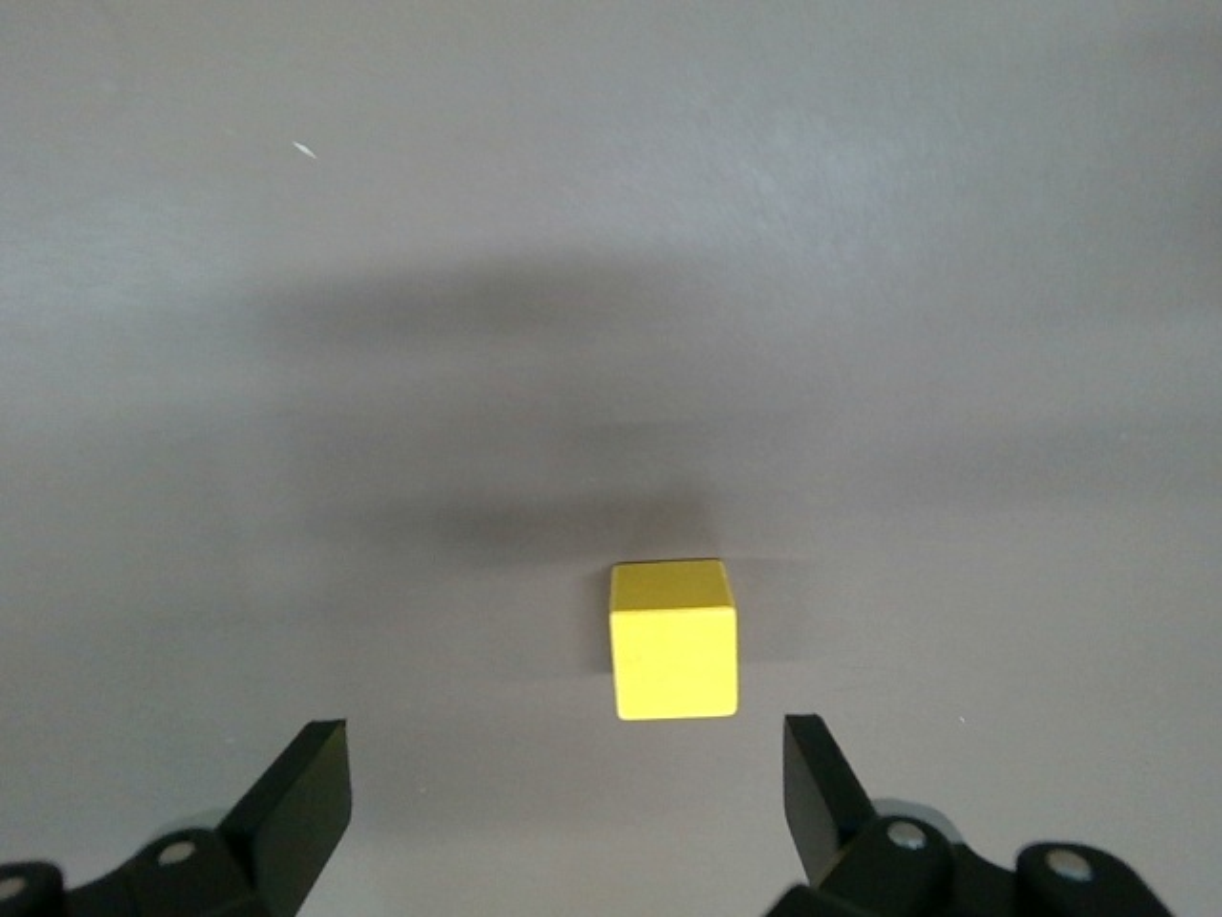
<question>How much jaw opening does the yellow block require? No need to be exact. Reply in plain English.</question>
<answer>2 in wide.</answer>
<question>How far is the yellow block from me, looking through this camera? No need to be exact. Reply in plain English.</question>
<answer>Maybe 11 in.</answer>
